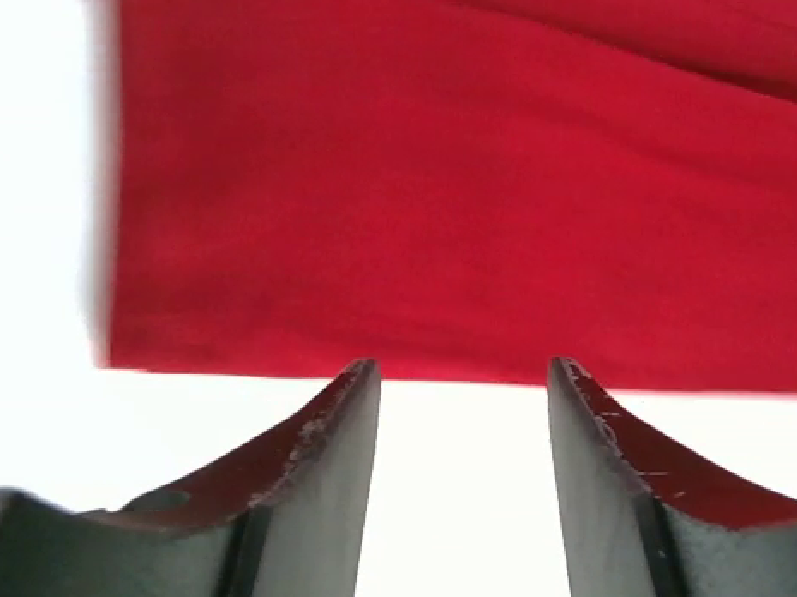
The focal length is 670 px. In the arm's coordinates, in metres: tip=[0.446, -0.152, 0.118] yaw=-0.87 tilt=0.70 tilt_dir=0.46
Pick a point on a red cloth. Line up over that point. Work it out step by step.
Red cloth: pixel (671, 132)
Where the gripper would land: (411, 291)
Offset right in the picture ≈ 0.098 m
Offset up in the picture ≈ 0.056 m
Picture right, in the arm's axes = (cos(yaw), sin(yaw)) = (cos(-0.87), sin(-0.87)) = (0.645, -0.764)
Picture up, in the arm's axes = (-sin(yaw), cos(yaw)) = (0.764, 0.645)
Move = offset right · picture right + offset up · picture up = 0.098 · (0.645, -0.764) + 0.056 · (0.764, 0.645) = (0.106, -0.039) m
Target = tip + move = (0.446, -0.152) + (0.106, -0.039) = (0.552, -0.191) m
Length of the move = √(0.106² + (-0.039)²) = 0.113 m
Lined up already (within 0.02 m)? 0.113 ≥ 0.02, so no
